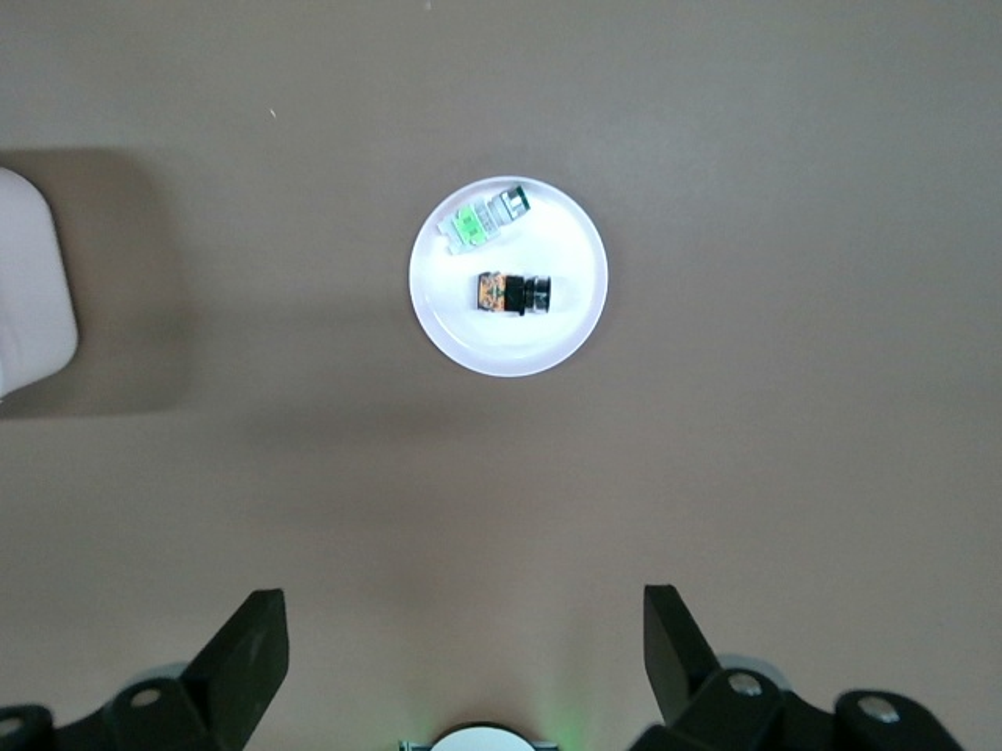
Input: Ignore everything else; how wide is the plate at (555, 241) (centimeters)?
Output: 18.4
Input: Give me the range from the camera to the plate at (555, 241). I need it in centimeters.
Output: 56.9
